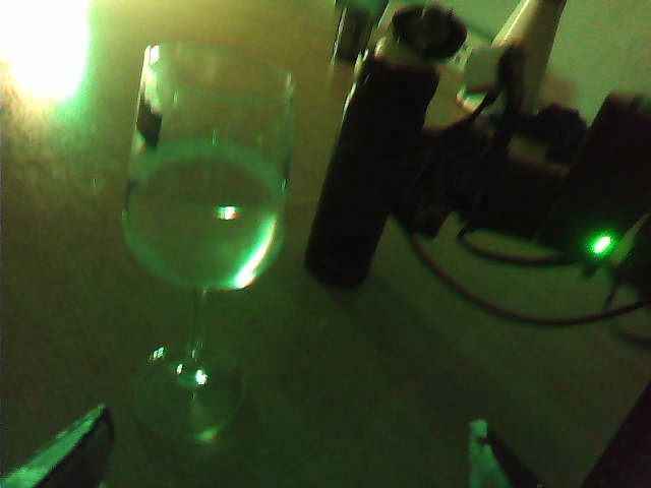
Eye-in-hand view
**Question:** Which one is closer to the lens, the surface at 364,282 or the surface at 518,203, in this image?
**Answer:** The surface at 518,203 sits closer.

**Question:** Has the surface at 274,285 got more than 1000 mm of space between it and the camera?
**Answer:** no

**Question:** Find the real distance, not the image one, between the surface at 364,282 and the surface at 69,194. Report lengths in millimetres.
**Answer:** Straight line: 300 mm.

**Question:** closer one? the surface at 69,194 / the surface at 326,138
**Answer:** The surface at 69,194 is nearer.

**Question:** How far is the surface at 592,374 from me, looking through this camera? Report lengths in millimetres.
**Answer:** Roughly 427 mm from the viewpoint.

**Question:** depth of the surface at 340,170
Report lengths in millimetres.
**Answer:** I'd say 377 mm.

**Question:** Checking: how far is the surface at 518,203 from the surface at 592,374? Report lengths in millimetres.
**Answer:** Best guess: 209 mm.

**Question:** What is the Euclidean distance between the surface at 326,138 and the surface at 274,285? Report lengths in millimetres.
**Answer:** Approximately 334 mm.

